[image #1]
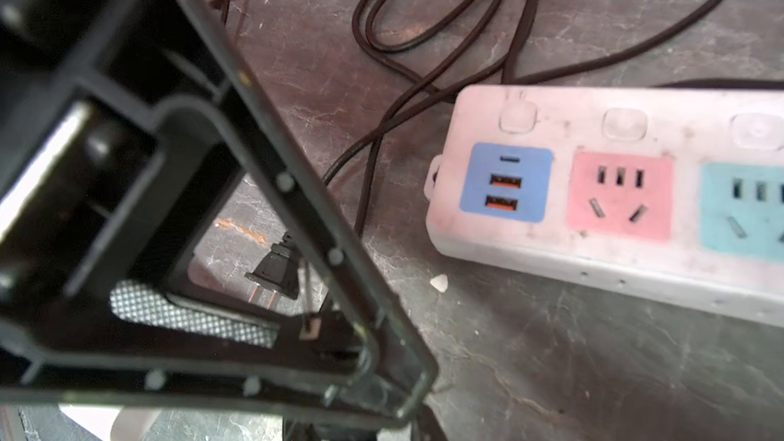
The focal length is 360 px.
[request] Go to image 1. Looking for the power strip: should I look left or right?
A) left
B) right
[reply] B)
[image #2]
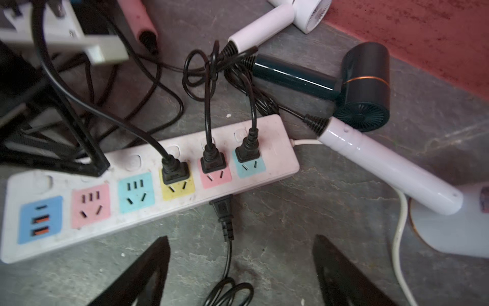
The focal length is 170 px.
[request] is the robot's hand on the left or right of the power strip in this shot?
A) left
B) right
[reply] B)
